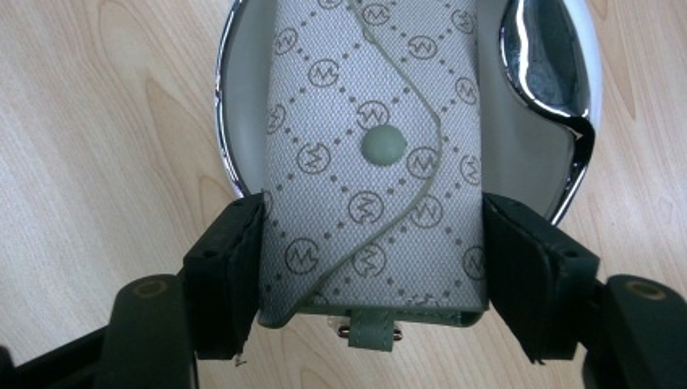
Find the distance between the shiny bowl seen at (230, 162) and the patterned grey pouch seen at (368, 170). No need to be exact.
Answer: roughly 61 millimeters
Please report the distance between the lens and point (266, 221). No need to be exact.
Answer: Around 85 millimeters.
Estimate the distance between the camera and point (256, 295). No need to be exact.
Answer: Estimated at 82 millimeters.
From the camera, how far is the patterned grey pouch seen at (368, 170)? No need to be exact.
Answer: I'd estimate 84 millimeters.
